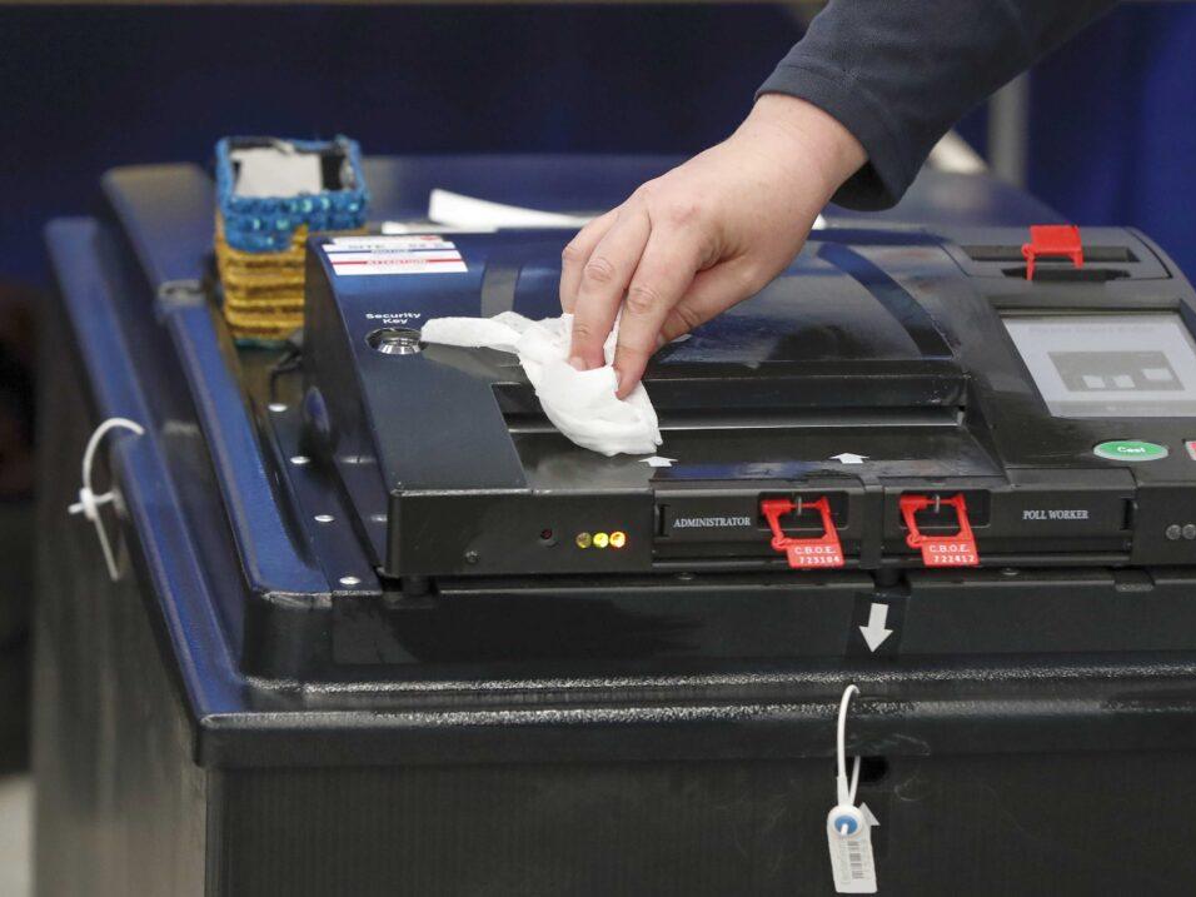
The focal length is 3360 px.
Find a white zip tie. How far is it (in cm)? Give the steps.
Pixel: (98, 498)
Endpoints: (105, 420), (110, 581)
Size in pixels = √((110 − 105)² + (581 − 420)²) = 161 px
Physical size ≈ 8.9 cm
Distance from the camera = focal length × physical size / size in pixels = 3360 × 8.9 / 161 = 185.7 cm
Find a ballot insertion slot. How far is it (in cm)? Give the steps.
Pixel: (776, 417)
Endpoints: (506, 422), (961, 417)
Size in pixels = √((961 − 506)² + (422 − 417)²) = 455 px
Physical size ≈ 22.2 cm
Distance from the camera = focal length × physical size / size in pixels = 3360 × 22.2 / 455 = 163.9 cm
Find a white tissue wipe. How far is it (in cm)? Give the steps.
Pixel: (561, 382)
Endpoints: (434, 318), (659, 444)
Size in pixels = √((659 − 434)² + (444 − 318)²) = 258 px
Physical size ≈ 12.1 cm
Distance from the camera = focal length × physical size / size in pixels = 3360 × 12.1 / 258 = 157.6 cm
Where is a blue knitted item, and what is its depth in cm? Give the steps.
Pixel: (287, 210)
Endpoints: (219, 208), (368, 193)
Size in pixels = √((368 − 219)² + (208 − 193)²) = 150 px
Physical size ≈ 8.5 cm
Distance from the camera = focal length × physical size / size in pixels = 3360 × 8.5 / 150 = 190.4 cm
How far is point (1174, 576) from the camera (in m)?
1.606
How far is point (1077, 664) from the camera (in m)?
1.602
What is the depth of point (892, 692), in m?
1.571
